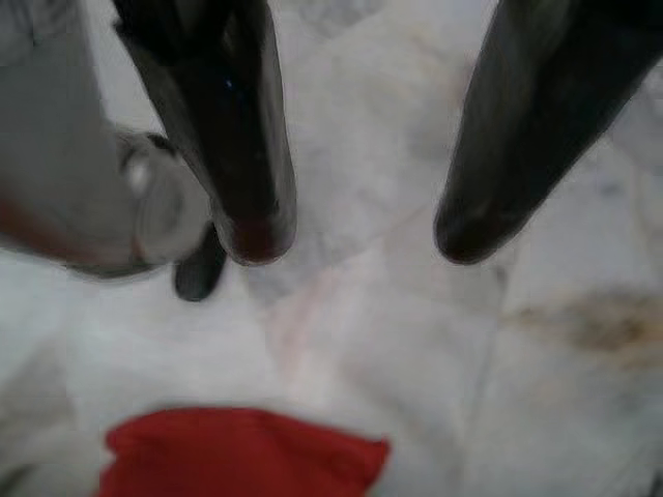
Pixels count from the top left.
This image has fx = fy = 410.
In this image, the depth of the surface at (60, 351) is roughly 58.7 cm.
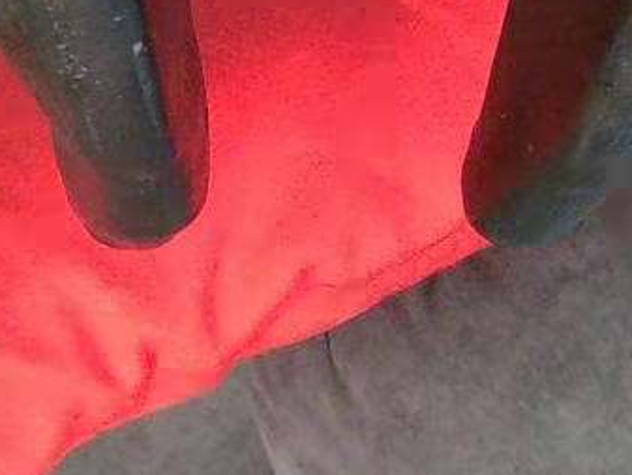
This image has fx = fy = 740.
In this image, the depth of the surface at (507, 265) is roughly 20.9 cm.
